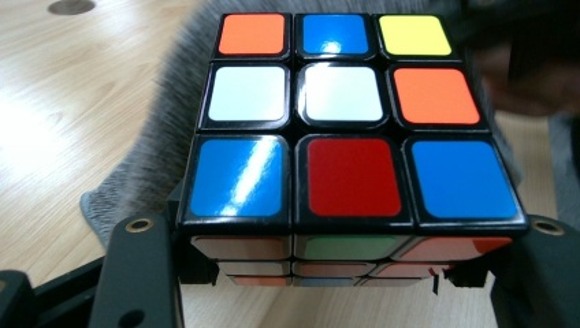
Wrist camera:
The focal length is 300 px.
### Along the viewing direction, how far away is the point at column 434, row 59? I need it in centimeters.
~6.2 centimeters

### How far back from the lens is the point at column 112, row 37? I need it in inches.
~12.1 inches

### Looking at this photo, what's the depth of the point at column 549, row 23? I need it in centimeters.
~8.7 centimeters

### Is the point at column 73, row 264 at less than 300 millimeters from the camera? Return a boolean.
true

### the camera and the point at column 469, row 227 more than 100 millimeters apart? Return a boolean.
false

